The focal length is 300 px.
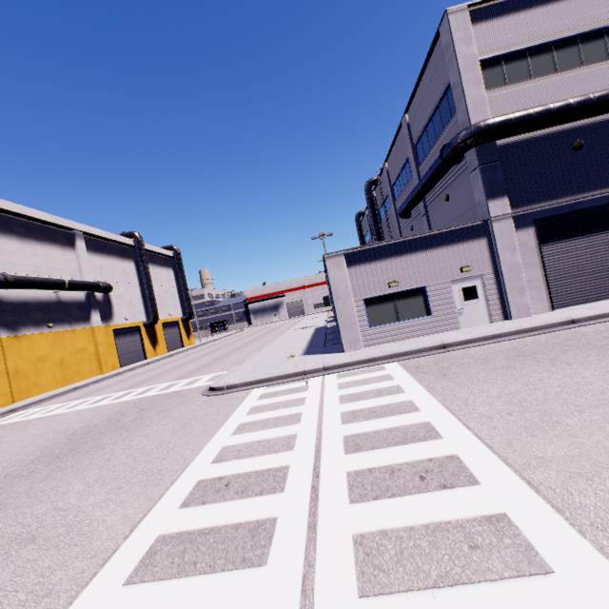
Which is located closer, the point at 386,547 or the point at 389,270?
the point at 386,547

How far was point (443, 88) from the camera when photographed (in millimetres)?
16438

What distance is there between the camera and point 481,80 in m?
14.3

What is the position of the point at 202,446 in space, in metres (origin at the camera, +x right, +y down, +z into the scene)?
(-2.58, 3.58, 7.67)

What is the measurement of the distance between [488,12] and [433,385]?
704 inches

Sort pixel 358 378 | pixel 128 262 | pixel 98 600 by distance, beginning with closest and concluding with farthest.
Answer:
pixel 98 600
pixel 358 378
pixel 128 262

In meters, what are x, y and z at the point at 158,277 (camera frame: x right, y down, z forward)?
(-21.95, -4.07, 45.75)

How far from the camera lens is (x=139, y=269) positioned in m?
41.0

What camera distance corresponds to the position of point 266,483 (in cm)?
539

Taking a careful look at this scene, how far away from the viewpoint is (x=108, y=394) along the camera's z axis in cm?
1912

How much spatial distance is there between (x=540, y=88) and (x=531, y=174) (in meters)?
4.04

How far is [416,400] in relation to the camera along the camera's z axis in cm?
779

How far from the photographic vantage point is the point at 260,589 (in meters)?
3.35

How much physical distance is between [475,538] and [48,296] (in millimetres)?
34380

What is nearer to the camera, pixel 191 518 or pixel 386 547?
pixel 386 547

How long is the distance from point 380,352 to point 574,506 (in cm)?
971

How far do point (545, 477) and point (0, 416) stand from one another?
27153 millimetres

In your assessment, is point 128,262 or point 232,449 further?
point 128,262

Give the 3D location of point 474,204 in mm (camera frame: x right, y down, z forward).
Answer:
(8833, -5221, 15836)

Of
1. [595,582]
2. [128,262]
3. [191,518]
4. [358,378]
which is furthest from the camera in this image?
[128,262]

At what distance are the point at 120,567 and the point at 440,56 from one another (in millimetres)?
22758

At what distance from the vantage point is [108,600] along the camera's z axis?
3.62 metres

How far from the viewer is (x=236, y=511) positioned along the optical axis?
480 centimetres
